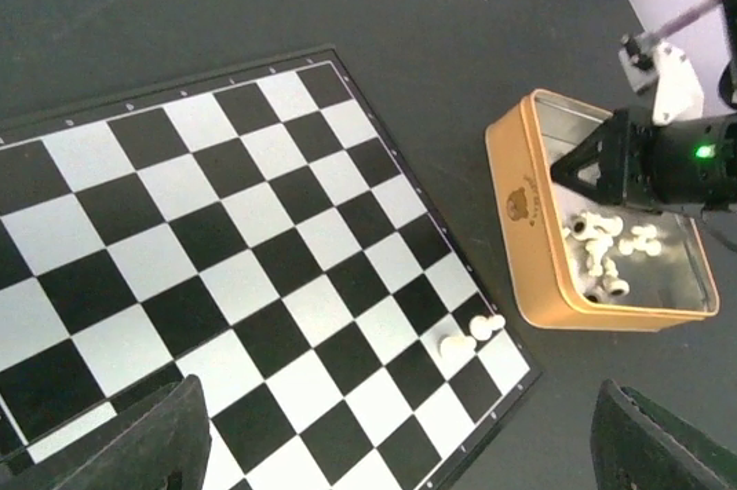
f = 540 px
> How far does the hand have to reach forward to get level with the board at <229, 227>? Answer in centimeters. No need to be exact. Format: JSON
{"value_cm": 19}
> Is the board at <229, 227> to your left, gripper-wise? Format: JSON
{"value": true}
